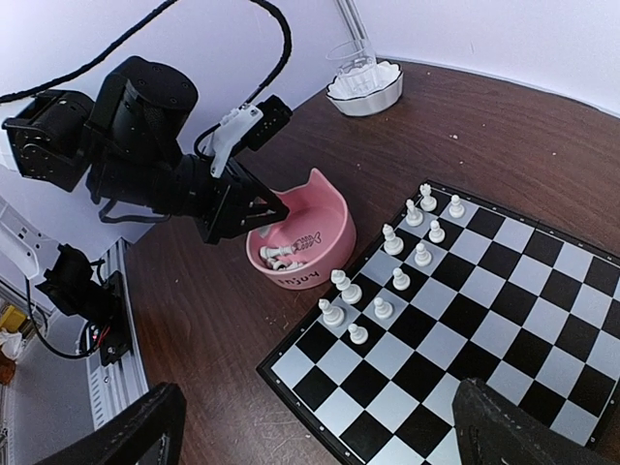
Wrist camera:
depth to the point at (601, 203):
256 mm
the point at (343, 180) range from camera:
447 mm
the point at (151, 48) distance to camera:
499 mm
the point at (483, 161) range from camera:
362 mm
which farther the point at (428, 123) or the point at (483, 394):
the point at (428, 123)
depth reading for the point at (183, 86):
217 mm
